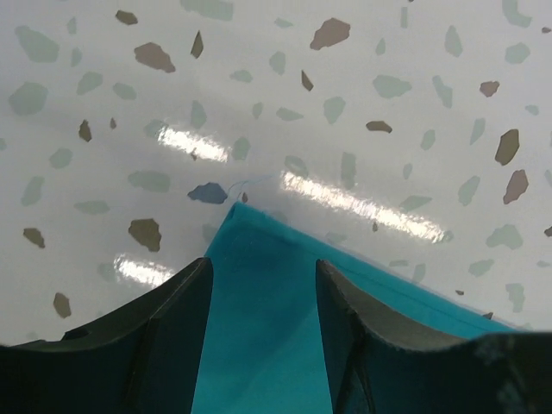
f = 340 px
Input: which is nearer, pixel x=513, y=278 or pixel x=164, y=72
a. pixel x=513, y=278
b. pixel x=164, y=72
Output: b.
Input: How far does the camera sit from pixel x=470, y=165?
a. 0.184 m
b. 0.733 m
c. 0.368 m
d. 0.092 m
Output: a.
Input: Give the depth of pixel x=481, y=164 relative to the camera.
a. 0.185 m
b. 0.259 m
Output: a.
